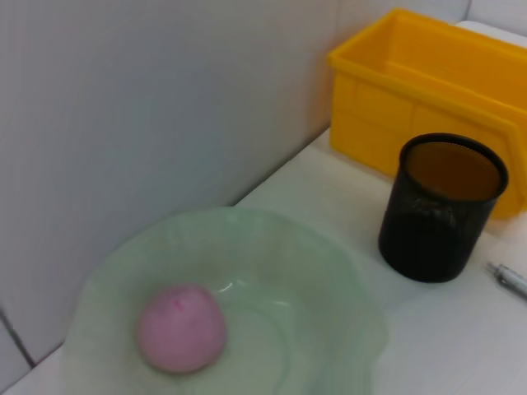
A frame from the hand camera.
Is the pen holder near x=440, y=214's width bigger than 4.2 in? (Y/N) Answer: N
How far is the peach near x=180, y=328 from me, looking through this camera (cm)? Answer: 35.2 cm
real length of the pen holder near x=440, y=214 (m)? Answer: 0.128 m
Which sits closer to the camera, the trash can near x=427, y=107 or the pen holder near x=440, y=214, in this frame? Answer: The pen holder
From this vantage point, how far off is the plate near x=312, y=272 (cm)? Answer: 40.1 cm
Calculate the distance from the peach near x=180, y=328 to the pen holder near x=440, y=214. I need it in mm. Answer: 212 mm
